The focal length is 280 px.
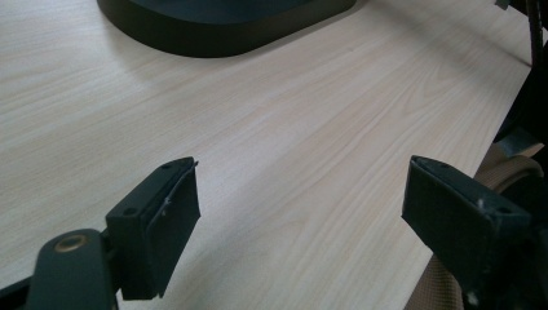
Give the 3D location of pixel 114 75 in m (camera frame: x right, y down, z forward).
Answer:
(-0.104, -0.052, 0.181)

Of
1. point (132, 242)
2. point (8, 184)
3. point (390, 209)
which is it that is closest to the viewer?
point (132, 242)

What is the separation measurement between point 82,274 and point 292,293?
10.9cm

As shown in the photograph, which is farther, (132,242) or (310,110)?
(310,110)

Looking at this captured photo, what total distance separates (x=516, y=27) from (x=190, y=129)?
510 millimetres

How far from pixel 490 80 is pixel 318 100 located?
227 millimetres

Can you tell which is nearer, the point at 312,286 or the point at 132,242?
the point at 132,242

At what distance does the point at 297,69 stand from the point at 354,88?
0.169 ft

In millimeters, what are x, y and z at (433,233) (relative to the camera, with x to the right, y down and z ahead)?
(48, 23, 83)

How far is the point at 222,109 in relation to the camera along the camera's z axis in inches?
7.47

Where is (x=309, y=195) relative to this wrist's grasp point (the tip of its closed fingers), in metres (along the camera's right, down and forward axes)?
(0.012, 0.017, 0.059)

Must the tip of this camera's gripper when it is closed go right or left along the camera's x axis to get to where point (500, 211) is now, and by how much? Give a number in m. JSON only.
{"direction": "right", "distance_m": 0.043}

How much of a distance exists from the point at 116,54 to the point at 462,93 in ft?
1.014

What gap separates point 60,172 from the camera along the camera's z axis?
5.57 inches

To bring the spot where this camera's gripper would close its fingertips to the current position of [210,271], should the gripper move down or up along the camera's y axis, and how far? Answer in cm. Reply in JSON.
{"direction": "down", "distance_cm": 4.9}

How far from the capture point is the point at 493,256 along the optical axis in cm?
6.5

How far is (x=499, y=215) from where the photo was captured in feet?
0.206

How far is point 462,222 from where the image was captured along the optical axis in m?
0.072

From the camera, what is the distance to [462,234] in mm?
72

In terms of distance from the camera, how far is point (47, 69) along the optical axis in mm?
170

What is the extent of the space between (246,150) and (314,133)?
0.053m

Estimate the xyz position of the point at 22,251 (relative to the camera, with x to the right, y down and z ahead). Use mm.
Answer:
(-109, 42, 121)

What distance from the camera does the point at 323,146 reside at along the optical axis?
0.196 m

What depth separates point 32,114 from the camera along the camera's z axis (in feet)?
0.503

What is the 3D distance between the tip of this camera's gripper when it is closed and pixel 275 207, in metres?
0.055

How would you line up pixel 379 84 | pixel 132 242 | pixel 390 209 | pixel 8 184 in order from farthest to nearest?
pixel 379 84
pixel 390 209
pixel 8 184
pixel 132 242
